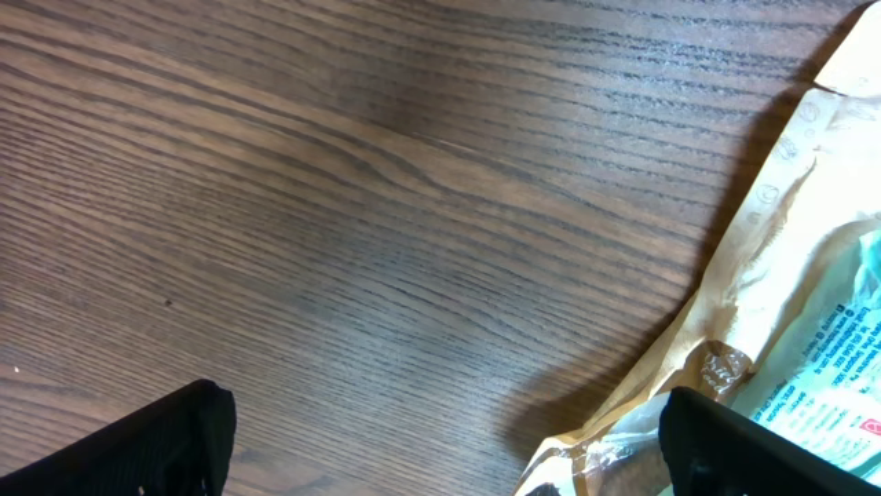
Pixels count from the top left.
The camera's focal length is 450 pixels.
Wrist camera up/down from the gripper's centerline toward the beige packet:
up
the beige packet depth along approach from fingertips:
2.0 inches
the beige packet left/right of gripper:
right
